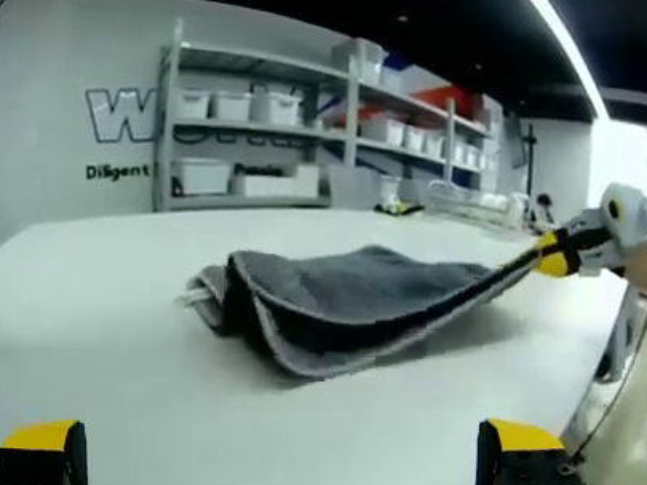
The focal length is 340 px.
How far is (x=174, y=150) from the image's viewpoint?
2.590 metres

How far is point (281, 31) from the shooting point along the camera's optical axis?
293.1 centimetres

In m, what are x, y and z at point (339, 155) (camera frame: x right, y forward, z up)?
(0.179, 3.481, 0.912)

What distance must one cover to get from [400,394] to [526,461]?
0.544 ft

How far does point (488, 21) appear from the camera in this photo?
2.953 meters

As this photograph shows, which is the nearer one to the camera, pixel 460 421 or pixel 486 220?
pixel 460 421

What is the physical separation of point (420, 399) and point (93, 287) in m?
0.392

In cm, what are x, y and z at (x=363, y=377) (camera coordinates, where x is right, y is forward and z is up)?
(3.3, 24.5, -10.2)

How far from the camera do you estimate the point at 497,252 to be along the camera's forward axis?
0.825m

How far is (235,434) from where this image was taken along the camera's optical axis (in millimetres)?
167

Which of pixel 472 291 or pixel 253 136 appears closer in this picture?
pixel 472 291

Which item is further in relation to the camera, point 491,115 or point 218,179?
point 491,115

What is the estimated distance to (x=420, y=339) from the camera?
0.947 feet

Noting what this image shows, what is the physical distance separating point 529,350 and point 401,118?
4234mm

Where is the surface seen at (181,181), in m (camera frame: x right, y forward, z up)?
(-1.039, 2.337, 0.476)

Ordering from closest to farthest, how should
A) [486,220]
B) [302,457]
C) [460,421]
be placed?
[302,457]
[460,421]
[486,220]

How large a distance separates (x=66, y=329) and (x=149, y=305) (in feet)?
0.327

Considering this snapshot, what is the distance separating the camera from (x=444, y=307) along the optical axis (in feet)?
1.026

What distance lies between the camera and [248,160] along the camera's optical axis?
300.2cm

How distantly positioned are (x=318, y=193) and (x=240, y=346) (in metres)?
2.775

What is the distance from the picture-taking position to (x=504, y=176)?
16.235 ft

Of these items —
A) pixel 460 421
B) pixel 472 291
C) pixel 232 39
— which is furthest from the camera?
pixel 232 39

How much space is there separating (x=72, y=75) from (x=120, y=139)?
729mm
